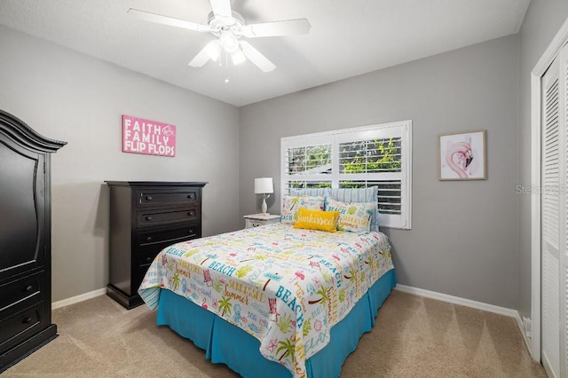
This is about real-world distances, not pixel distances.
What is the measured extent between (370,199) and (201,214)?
2152mm

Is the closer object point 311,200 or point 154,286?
point 154,286

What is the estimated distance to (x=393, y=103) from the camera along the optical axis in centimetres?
304

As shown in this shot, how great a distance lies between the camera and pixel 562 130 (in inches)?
58.5

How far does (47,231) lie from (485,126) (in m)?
4.07

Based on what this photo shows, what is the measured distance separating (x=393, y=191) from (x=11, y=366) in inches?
143

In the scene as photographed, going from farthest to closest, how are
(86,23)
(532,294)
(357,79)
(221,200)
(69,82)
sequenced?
(221,200) → (357,79) → (69,82) → (86,23) → (532,294)

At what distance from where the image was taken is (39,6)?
2.04 metres

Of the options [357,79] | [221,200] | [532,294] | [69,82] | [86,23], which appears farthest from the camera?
[221,200]

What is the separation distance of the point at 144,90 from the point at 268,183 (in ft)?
6.78

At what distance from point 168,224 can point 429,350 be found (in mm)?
2780

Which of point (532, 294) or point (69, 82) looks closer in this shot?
point (532, 294)

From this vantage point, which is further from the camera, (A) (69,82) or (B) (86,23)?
(A) (69,82)

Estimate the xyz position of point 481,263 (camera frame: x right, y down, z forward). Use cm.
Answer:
(198, 75, 255)

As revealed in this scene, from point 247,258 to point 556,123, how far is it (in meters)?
2.17

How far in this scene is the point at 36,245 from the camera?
2.00 meters

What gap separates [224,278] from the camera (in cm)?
166

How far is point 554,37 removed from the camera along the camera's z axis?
1.50 meters

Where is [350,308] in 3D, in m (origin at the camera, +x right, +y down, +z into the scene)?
(0.46, 0.83, 1.77)

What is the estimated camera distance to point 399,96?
3.00 meters

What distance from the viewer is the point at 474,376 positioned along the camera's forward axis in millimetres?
1664

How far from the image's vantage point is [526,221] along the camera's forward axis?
2105 mm

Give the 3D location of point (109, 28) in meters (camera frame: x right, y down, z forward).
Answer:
(-1.59, -1.46, 2.32)
